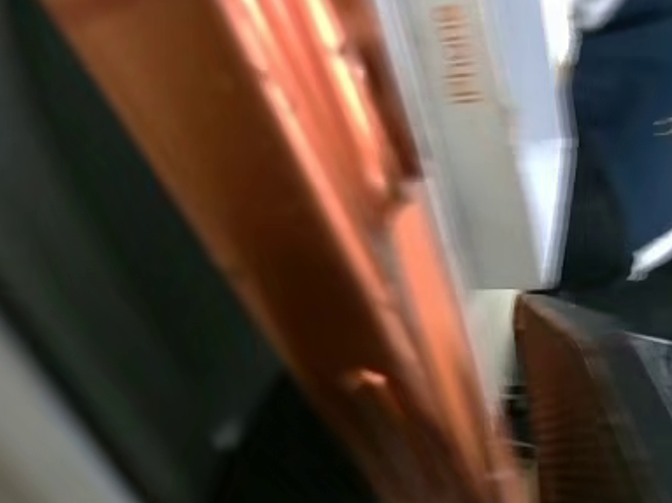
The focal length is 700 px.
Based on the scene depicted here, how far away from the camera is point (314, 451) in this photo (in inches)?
2.52

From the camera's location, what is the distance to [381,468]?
0.064 meters

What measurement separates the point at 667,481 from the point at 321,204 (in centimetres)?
3.8

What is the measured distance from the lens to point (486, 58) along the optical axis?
0.663 ft

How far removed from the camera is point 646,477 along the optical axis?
2.28 inches

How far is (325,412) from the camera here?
61 millimetres

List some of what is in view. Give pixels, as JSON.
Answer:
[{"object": "person", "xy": [669, 20]}]

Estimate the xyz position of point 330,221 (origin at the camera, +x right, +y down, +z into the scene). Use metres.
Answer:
(0.000, -0.002, 0.055)

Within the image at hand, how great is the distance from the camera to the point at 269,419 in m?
0.067

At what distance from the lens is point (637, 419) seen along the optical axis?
62mm

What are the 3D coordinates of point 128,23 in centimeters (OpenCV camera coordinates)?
(-1.5, -1.6, 5.1)

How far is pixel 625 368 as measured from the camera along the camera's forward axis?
0.223 feet
